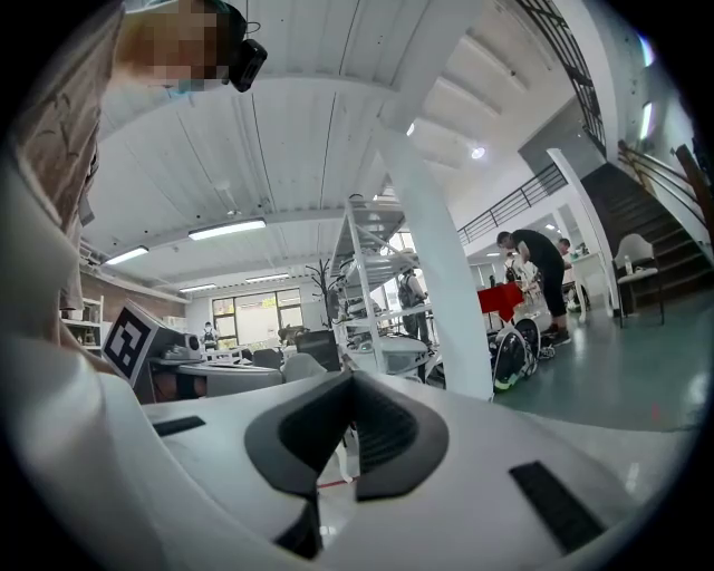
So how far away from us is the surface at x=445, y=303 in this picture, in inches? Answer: 36.9 in from the camera.
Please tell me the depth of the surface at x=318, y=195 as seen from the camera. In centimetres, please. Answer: Looks like 215.2 cm.
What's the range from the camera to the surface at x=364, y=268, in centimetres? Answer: 106.0 cm, roughly.
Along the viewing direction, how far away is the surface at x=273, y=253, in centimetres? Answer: It's roughly 349.1 cm from the lens.
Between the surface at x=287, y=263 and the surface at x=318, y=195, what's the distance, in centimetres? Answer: They're about 214.1 cm apart.
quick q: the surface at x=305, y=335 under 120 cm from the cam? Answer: No
